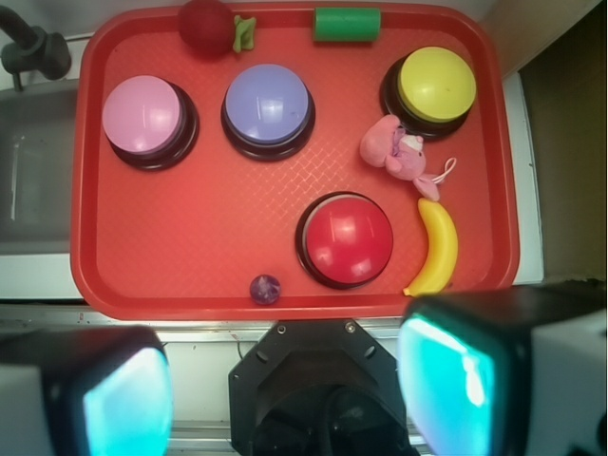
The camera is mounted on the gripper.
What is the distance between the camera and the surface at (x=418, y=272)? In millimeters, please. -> 293 millimeters
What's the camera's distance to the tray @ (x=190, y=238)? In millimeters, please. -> 292 millimeters
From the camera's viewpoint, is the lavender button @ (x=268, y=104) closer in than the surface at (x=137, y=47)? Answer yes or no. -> yes
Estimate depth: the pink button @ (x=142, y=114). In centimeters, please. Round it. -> 26 centimeters
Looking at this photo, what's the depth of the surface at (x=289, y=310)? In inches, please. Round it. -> 11 inches
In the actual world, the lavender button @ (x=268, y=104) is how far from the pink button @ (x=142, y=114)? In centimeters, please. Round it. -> 11 centimeters
